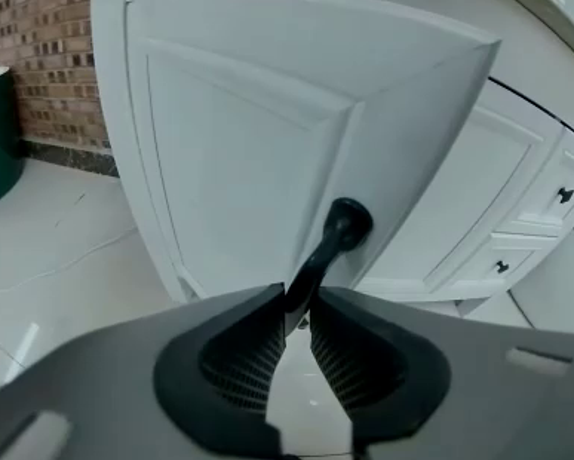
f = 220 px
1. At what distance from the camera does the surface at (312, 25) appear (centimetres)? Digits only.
14.1
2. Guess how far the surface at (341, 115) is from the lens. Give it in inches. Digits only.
7.8
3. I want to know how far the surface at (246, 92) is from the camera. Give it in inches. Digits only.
7.7
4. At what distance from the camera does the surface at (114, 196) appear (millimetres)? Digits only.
798
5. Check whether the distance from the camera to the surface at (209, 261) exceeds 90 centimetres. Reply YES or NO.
NO
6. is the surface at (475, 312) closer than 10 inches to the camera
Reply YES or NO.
NO
